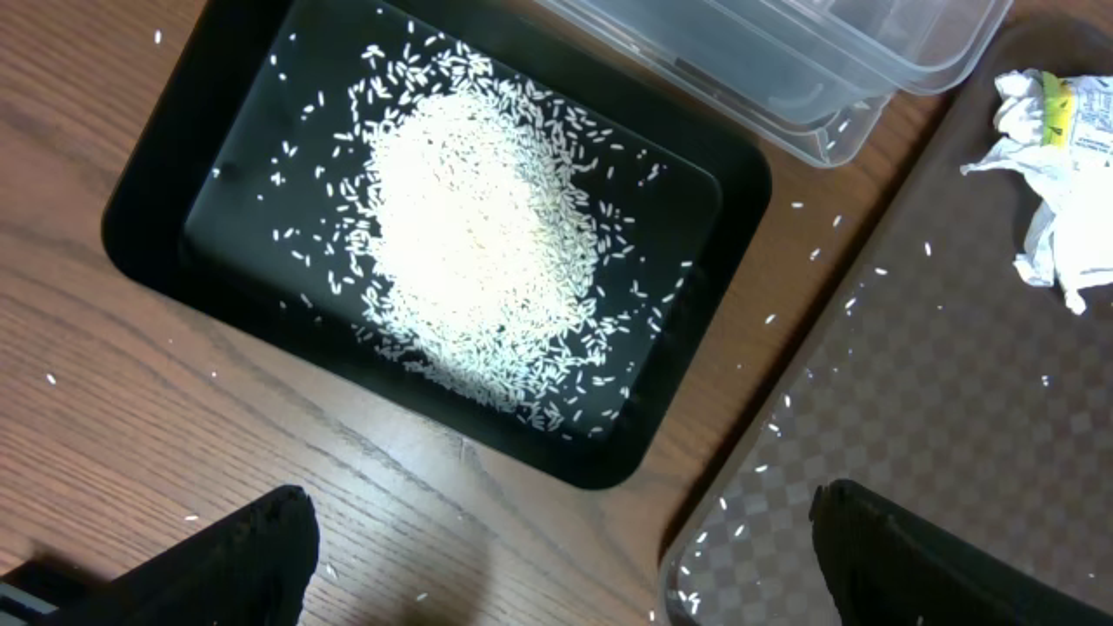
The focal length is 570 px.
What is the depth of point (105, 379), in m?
0.291
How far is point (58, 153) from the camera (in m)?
0.284
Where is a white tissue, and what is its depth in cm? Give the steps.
Position in the image: (1061, 157)
Endpoints: (1037, 72), (1037, 286)
Span in the image = 286 - 72 = 214 px
Physical span ≈ 11.6 cm
Distance = focal length * physical span / span in the image = 570 * 11.6 / 214 = 30.9 cm
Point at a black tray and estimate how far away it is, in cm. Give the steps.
Position in the image: (186, 219)
Endpoints: (174, 73), (706, 322)
Span in the image = sqrt((706 - 174)^2 + (322 - 73)^2) = 587 px
Physical span ≈ 27.6 cm
Distance = focal length * physical span / span in the image = 570 * 27.6 / 587 = 26.8 cm
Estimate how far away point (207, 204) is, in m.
0.288
